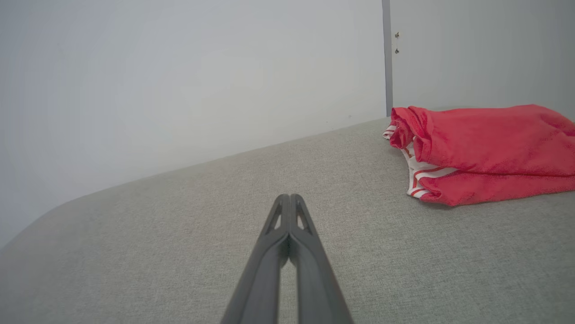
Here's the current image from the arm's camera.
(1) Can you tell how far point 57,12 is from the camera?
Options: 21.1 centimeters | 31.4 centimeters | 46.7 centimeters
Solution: 46.7 centimeters
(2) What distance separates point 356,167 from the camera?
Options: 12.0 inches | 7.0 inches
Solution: 12.0 inches
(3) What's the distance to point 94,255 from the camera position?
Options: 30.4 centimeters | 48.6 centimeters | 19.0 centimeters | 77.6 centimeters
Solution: 30.4 centimeters
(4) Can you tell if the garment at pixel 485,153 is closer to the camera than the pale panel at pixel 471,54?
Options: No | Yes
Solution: Yes
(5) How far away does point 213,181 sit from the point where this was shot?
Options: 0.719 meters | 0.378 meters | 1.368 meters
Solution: 0.378 meters
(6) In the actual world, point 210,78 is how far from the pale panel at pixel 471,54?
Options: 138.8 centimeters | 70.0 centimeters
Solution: 70.0 centimeters
